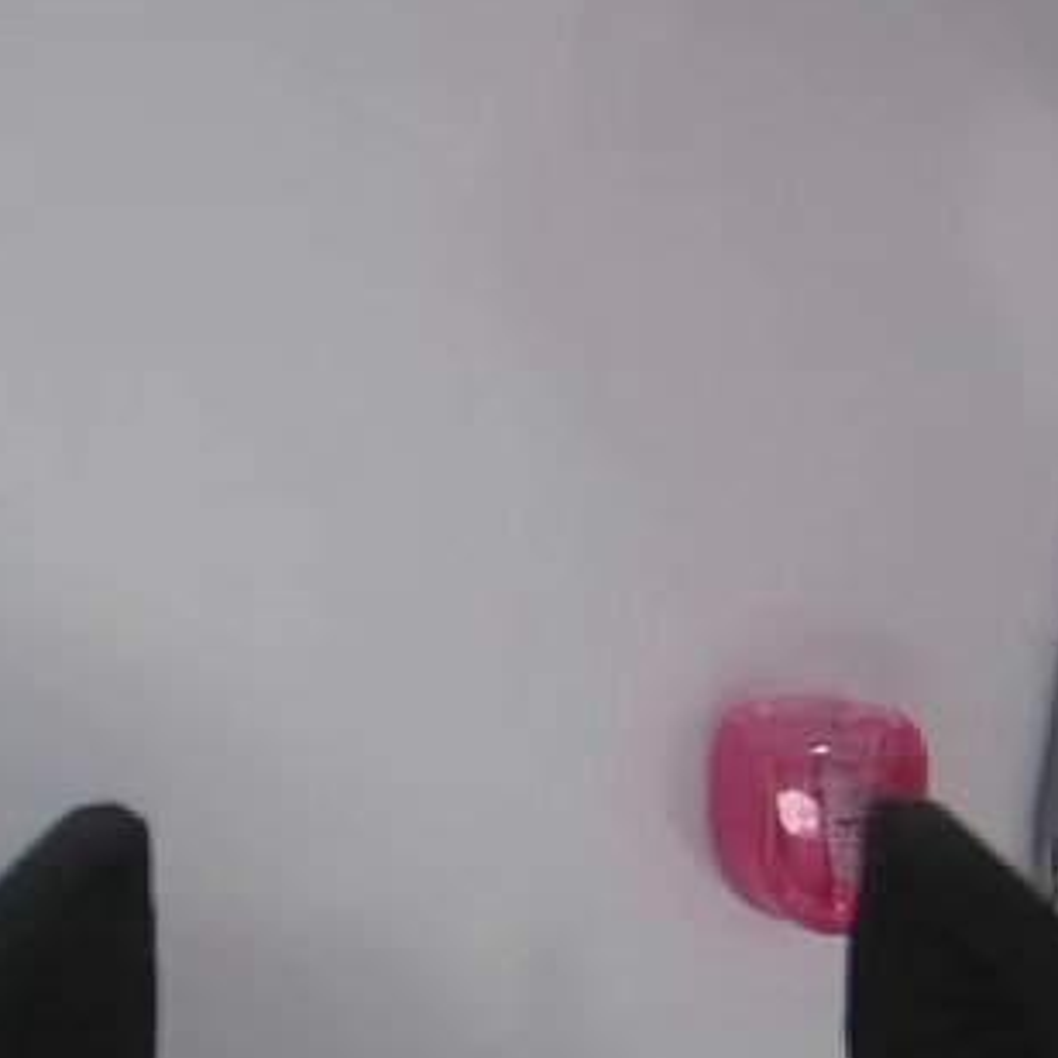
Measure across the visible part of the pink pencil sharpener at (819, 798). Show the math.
True size ≈ 4.1 cm
Endpoints: (819, 699), (819, 929)
Apparent size = 929 - 699 = 230 px
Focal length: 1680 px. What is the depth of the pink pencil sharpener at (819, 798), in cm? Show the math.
Distance from the camera = focal length · true size / apparent size = 1680 · 4.1 / 230 = 29.9 cm
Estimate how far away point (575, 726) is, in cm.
30.5
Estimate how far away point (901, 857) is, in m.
0.108
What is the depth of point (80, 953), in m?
0.099
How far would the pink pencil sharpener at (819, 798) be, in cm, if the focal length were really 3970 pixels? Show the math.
Distance from the camera = focal length · true size / apparent size = 3970 · 4.1 / 230 = 70.8 cm
